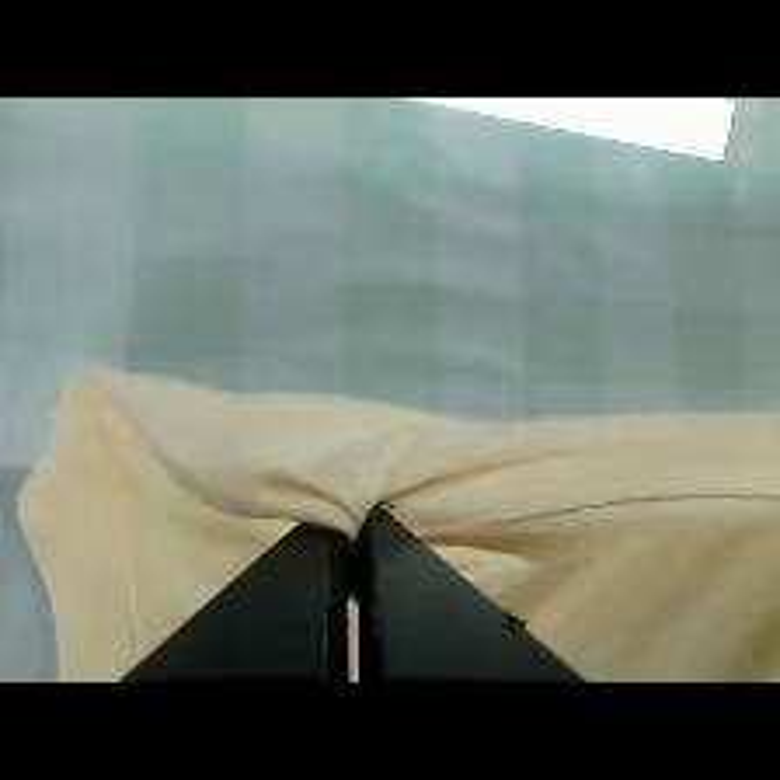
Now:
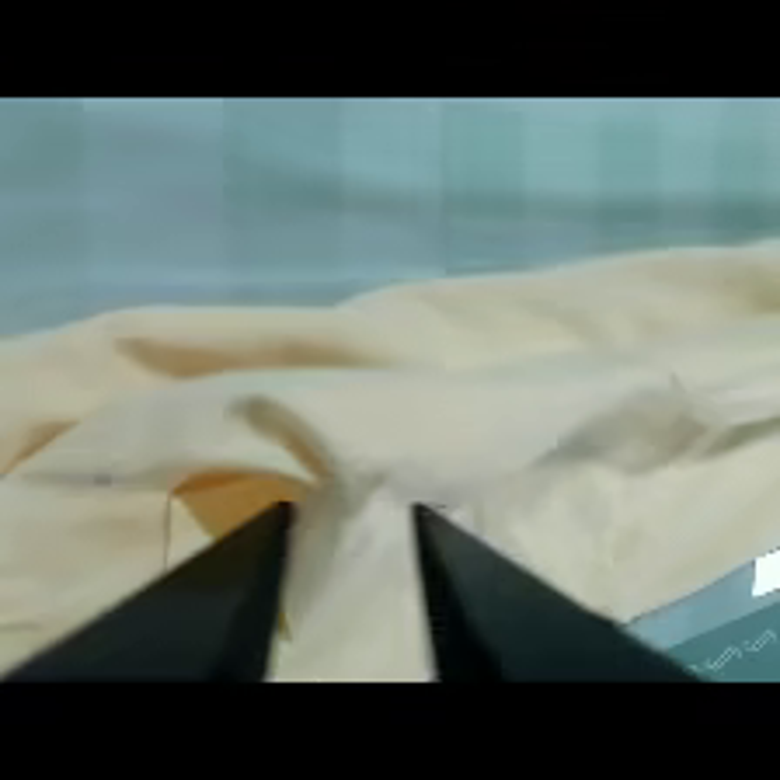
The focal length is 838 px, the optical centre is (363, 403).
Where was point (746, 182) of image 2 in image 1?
out of view
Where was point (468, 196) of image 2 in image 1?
[560, 380]
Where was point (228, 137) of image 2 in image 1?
[356, 335]
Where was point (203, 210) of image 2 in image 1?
[336, 386]
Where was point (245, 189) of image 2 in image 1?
[369, 372]
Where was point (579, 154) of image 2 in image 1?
[665, 348]
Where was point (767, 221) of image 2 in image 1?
out of view
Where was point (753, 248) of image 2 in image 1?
out of view
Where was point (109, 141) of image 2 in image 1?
[269, 337]
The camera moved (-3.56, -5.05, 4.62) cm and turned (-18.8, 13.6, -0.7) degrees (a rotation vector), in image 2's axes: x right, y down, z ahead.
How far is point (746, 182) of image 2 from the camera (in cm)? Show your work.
In image 1: out of view, so can't triangulate
Depth by eye ≈ 37.8 cm
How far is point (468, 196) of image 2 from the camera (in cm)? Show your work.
In image 1: (560, 380)
Lens distortion: small
With the camera's turn undone = (560, 380) rotated by (18.8, -13.6, 0.7) degrees = (364, 97)
Disparity in x = 364 − 468 = -104 px
Pixels from centre = 364 − 363 = 1 px
Depth = (focal length × move right − pixels from centre × move ahead) / disparity = (838 × (-3.56) − 1 × 4.62) / (-104) = (-2983.28 − 4.62) / (-104) = -2987.9 / (-104) = 28.7 cm
